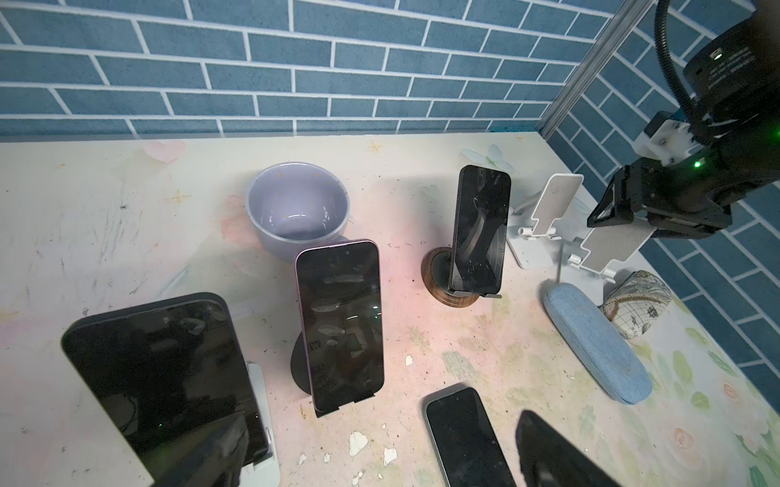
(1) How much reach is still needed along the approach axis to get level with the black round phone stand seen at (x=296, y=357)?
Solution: 17.0 cm
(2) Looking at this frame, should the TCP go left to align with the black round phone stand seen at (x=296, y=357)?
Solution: yes
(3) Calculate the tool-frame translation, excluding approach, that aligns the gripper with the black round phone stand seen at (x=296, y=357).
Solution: 8.9 cm to the left, then 13.4 cm down
